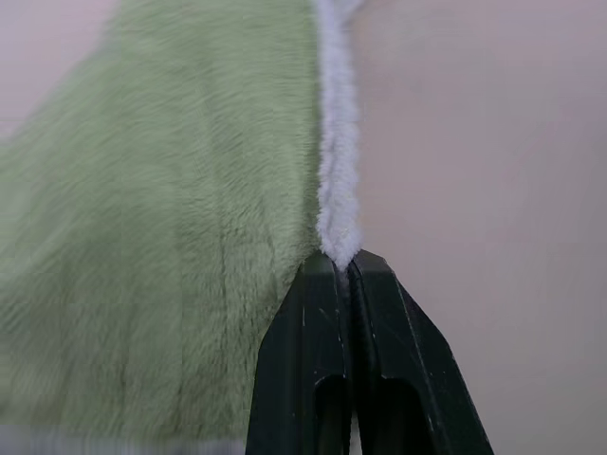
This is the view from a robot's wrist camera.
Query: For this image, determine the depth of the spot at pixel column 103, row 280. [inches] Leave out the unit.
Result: 3.4
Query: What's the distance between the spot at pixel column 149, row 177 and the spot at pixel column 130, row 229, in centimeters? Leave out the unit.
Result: 1.5
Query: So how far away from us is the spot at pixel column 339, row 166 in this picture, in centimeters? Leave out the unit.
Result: 9.9
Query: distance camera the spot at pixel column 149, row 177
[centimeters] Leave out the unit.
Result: 9.7
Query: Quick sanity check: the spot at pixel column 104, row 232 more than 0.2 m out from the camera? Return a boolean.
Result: false
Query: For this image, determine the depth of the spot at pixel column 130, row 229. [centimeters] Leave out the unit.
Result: 9.1
